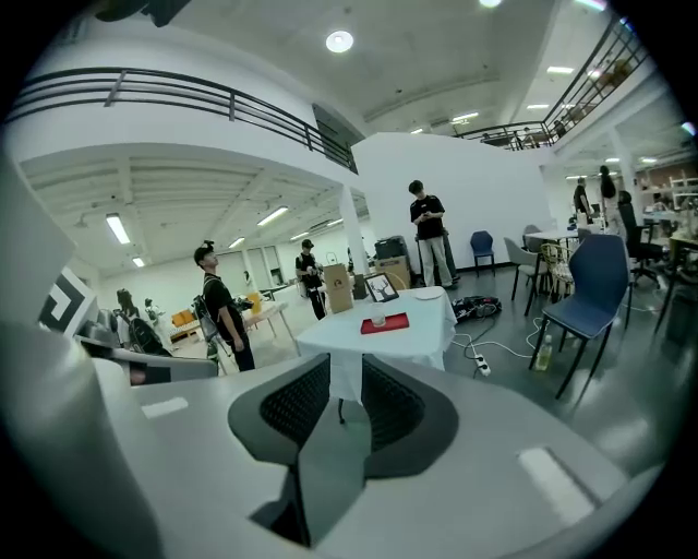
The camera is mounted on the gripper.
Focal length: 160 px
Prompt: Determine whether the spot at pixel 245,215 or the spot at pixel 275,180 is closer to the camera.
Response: the spot at pixel 275,180

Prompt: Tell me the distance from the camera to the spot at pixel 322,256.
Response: approximately 18 ft

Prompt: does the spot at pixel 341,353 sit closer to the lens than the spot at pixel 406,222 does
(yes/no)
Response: yes

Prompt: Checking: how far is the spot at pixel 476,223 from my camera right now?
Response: approximately 9 ft

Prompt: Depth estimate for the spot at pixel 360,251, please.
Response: approximately 11 ft

